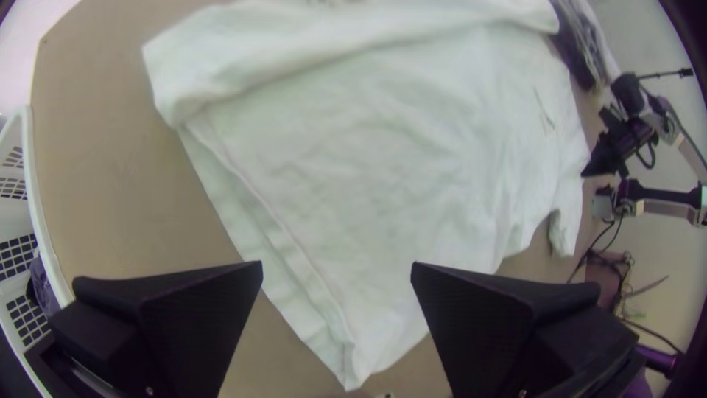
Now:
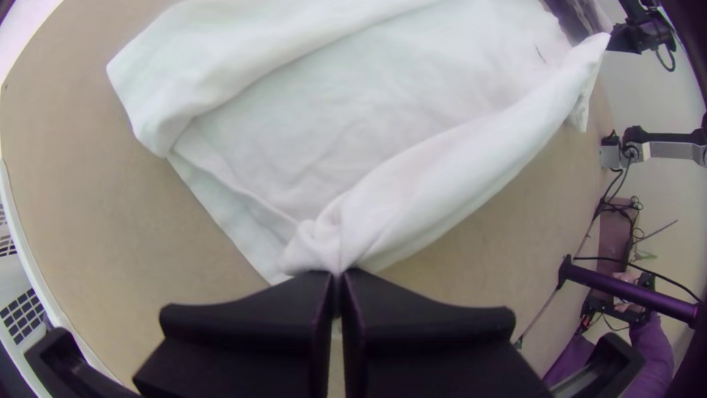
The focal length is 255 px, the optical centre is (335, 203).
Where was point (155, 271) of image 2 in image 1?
[144, 227]
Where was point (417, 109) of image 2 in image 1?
[399, 130]
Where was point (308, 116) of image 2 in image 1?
[299, 121]
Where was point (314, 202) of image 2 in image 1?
[291, 194]
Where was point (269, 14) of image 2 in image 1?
[285, 29]
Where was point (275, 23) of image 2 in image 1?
[287, 37]
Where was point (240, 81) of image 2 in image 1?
[248, 81]
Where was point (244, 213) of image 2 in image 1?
[229, 191]
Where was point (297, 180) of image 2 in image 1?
[279, 172]
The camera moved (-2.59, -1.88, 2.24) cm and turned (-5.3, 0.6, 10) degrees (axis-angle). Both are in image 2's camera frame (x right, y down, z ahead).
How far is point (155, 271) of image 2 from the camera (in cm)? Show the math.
Match in image 1: (144, 227)
Lens distortion: too large to triangulate
Estimated depth ≈ 15.5 cm
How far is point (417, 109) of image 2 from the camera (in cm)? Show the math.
Match in image 1: (399, 130)
Lens distortion: too large to triangulate
Estimated depth ≈ 19.5 cm
